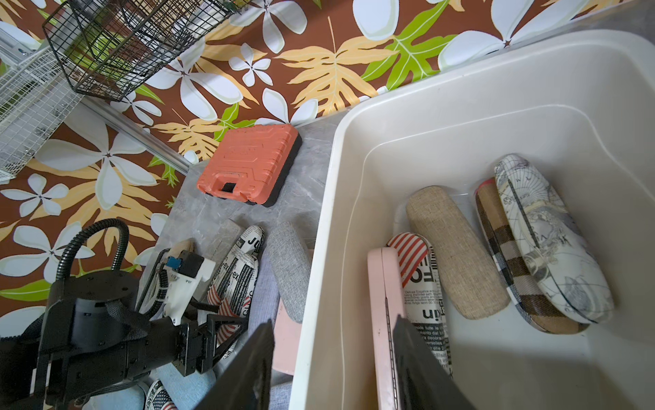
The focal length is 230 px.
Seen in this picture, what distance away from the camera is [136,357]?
269 millimetres

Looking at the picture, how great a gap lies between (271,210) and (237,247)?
10.3 cm

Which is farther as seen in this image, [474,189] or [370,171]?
[474,189]

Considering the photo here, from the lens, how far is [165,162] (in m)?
0.81

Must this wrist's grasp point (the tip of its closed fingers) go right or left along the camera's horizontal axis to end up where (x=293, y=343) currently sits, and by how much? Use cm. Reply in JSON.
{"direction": "left", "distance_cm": 4.6}

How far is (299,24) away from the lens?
1.459ft

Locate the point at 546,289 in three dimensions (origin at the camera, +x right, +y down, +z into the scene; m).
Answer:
(0.169, 0.061, 0.176)

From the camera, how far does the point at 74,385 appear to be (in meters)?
0.22

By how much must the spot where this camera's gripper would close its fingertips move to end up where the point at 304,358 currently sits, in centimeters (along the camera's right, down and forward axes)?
(-1.6, 5.0, 6.6)

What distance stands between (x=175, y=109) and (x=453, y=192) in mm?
736

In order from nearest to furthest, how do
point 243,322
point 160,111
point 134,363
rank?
point 134,363
point 243,322
point 160,111

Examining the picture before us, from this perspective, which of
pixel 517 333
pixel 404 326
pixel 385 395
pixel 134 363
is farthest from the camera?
pixel 134 363

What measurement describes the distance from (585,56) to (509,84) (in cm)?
4.6

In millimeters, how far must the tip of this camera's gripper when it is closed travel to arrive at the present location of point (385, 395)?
136

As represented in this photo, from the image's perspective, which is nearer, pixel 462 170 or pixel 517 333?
pixel 517 333

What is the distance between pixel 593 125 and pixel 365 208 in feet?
0.64

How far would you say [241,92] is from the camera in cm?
58.7

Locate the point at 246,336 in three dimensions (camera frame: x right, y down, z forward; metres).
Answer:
(-0.134, 0.207, 0.385)

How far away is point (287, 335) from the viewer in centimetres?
33.4

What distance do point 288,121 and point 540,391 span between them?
65.7cm

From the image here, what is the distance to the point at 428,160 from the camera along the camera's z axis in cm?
29.3

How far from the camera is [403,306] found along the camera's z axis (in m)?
0.20

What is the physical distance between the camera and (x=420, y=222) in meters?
0.31

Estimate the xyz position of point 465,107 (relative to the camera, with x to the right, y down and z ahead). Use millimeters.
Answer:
(140, -90, 230)

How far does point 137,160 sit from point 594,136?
0.99 meters

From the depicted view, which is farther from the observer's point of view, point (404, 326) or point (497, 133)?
point (497, 133)

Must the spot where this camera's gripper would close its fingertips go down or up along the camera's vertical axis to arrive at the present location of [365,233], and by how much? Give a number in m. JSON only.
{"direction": "up", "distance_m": 0.020}
